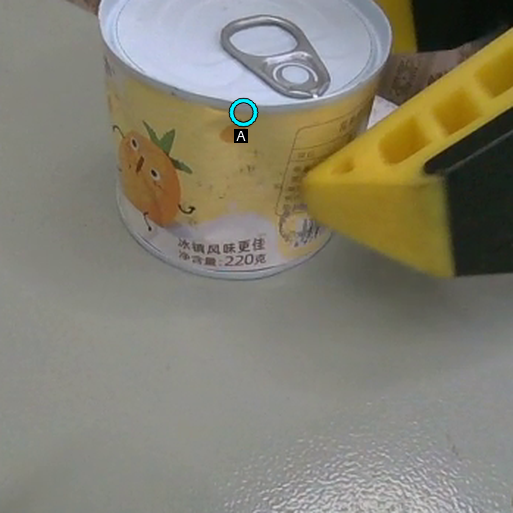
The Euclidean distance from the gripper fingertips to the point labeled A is 3 in.
